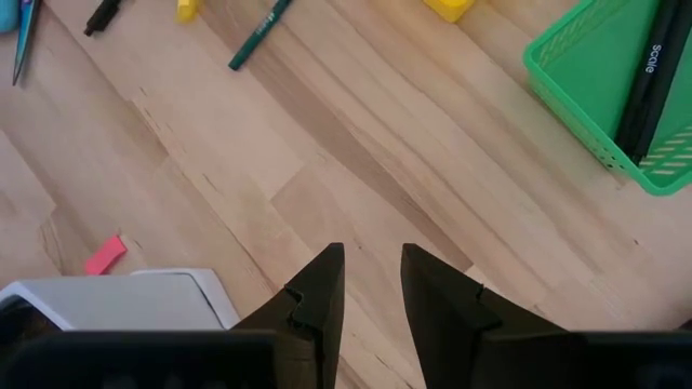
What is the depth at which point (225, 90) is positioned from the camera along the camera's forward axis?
1.047ft

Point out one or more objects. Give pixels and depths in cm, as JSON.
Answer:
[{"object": "green bin", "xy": [611, 80], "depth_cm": 24.3}]

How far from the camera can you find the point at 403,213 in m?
0.280

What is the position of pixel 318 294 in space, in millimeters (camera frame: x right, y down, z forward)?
(-5, 20, 71)

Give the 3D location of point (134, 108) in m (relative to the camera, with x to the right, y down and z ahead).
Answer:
(-0.205, -0.086, 0.344)

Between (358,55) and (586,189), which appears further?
(358,55)

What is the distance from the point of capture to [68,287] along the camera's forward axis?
0.215 meters

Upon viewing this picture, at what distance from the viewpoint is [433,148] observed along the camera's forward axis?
27.5cm

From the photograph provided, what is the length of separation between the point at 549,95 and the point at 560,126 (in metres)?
0.043

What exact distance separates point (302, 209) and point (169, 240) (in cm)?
13.9

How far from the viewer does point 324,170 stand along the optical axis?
0.972 feet

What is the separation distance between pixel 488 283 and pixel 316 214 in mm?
146

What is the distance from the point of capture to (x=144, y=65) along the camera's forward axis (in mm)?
341

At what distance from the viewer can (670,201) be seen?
0.780 ft

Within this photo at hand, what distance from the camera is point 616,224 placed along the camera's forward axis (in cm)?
24.5

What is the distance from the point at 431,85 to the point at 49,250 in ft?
1.380

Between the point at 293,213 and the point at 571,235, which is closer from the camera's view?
the point at 571,235

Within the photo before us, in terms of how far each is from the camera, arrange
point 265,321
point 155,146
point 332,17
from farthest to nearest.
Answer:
1. point 155,146
2. point 332,17
3. point 265,321
